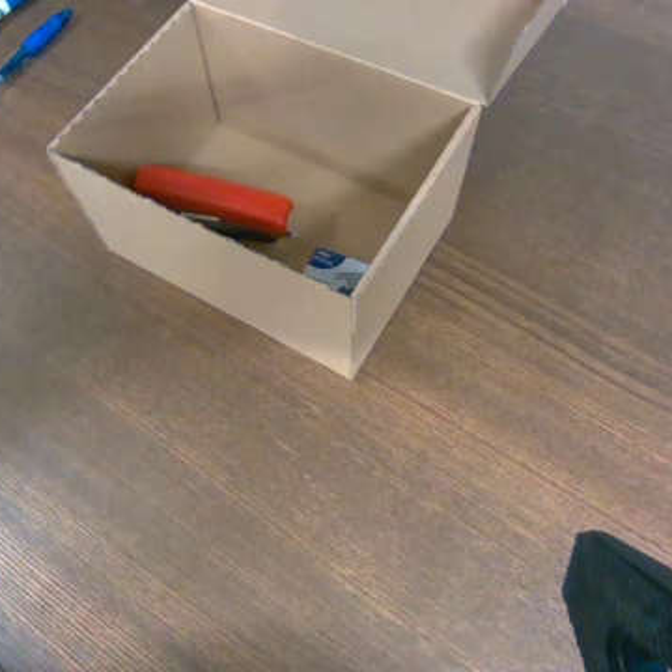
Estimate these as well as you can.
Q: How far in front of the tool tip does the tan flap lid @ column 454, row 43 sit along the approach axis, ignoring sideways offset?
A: 12.0 in
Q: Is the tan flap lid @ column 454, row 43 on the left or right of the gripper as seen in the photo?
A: right
